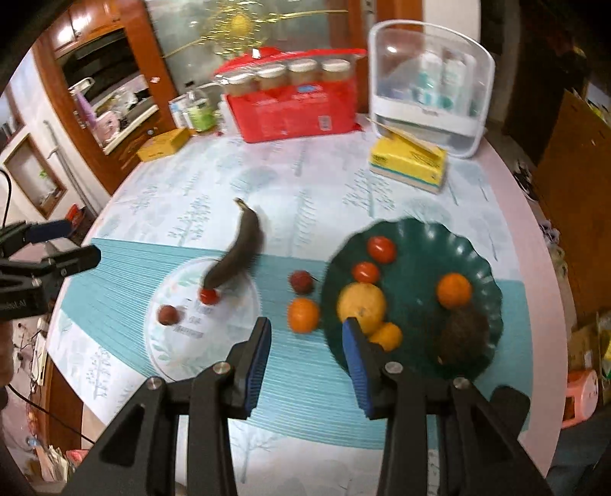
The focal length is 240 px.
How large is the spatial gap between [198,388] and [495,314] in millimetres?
312

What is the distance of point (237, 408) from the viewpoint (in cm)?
6.4

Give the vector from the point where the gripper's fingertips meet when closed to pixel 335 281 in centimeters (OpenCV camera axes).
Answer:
(3.3, -1.4, 14.6)

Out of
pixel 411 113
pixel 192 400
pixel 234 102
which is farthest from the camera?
pixel 234 102

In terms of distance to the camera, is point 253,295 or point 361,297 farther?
point 253,295

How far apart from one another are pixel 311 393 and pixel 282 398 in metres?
0.033

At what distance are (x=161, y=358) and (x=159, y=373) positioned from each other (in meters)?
0.023

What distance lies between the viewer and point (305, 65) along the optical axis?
0.344 meters

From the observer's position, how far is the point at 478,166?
0.391m

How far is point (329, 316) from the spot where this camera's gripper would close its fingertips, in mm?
125

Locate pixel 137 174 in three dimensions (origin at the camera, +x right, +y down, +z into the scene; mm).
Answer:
(-553, -286, 577)

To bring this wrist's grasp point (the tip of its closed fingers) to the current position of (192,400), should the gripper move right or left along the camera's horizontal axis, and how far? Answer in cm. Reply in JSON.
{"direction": "left", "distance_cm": 3.7}

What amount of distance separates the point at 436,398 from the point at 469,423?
18 mm

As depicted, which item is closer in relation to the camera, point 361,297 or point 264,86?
point 361,297

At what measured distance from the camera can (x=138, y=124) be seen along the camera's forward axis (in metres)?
1.095

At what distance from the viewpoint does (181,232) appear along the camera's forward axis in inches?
15.31

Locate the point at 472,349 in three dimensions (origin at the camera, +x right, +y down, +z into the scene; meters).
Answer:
(0.164, 0.086, 0.176)

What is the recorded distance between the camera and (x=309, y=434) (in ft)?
0.668

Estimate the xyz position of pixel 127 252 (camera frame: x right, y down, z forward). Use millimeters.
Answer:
(-380, -22, 391)

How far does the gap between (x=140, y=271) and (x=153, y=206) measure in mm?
185

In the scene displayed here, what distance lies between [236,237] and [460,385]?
31.2cm

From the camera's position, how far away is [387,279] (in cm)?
28.2

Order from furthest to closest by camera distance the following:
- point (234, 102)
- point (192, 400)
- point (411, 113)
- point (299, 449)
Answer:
point (234, 102), point (411, 113), point (299, 449), point (192, 400)

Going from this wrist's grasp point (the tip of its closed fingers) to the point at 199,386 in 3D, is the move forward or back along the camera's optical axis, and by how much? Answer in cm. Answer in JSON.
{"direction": "back", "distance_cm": 6.4}

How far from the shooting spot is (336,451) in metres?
0.189

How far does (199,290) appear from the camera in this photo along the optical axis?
293 millimetres

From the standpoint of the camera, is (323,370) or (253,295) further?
(253,295)
